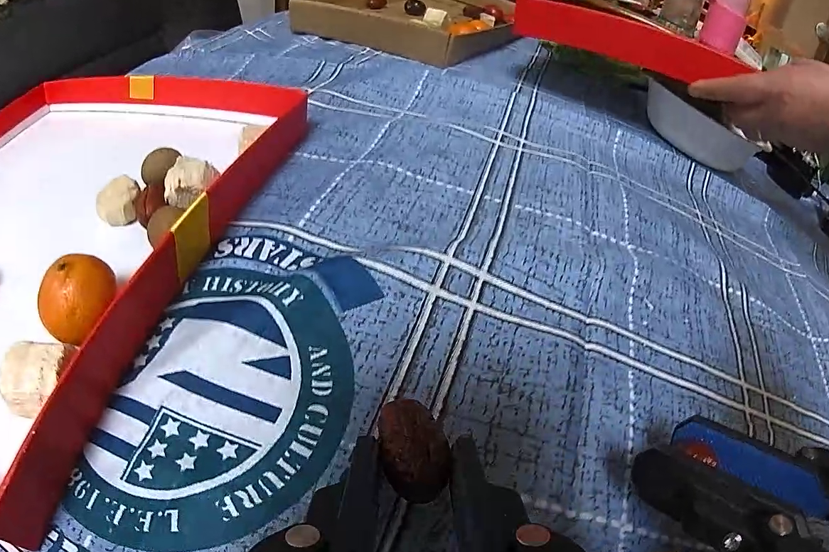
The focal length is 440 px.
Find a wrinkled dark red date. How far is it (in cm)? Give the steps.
Pixel: (412, 440)
Edges: (412, 399), (417, 503)
Apparent size = √((417 − 412)² + (503 − 399)²) = 104 px
True size ≈ 3.0 cm
Distance from the camera = focal length × true size ÷ apparent size = 440 × 3.0 ÷ 104 = 12.7 cm
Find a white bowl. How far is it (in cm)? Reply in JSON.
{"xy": [709, 143], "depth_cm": 29.3}
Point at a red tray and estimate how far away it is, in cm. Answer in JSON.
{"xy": [638, 43], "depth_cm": 25.3}
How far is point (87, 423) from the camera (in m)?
0.116
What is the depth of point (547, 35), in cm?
28.9
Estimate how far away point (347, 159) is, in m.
0.232
